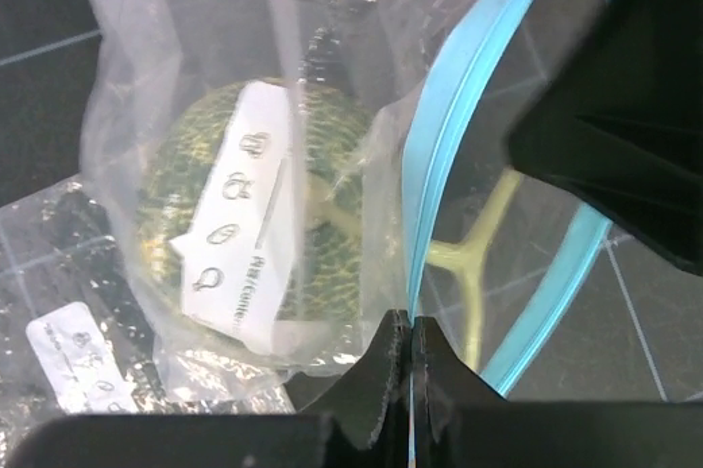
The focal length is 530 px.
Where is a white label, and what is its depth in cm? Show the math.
Location: (66, 341)
Edges: (50, 382), (111, 353)
Apparent size = √((111 - 50)² + (382 - 353)²) = 68 px
True size ≈ 3.5 cm
Distance from the camera = focal length × true size / apparent size = 530 × 3.5 / 68 = 27.3 cm
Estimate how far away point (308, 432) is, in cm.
3.4
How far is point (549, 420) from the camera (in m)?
0.034
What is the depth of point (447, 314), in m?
0.309
